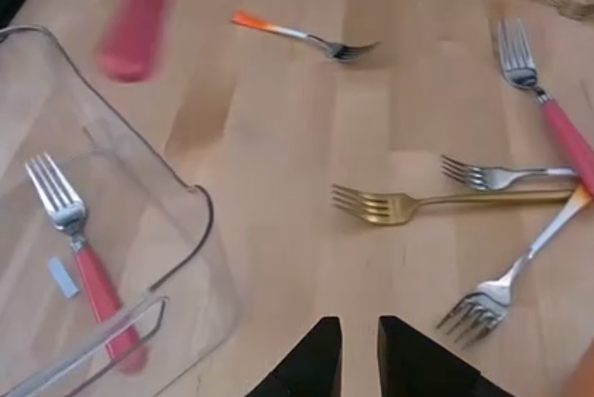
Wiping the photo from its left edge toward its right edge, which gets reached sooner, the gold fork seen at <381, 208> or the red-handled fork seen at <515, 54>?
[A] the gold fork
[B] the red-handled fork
[A]
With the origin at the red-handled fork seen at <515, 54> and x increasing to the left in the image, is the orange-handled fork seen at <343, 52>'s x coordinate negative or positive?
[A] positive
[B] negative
[A]
